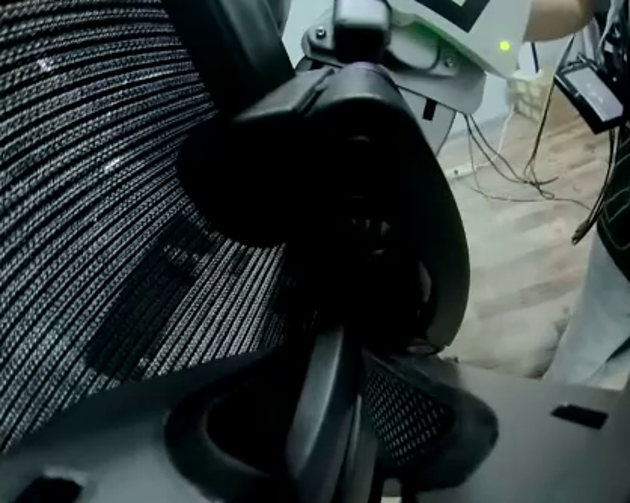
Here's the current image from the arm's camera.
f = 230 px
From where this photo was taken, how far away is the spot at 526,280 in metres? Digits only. 0.834
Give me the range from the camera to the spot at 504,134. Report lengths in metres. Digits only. 1.382
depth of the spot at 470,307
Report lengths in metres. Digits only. 0.955
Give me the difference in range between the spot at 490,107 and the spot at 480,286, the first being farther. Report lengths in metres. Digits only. 0.531
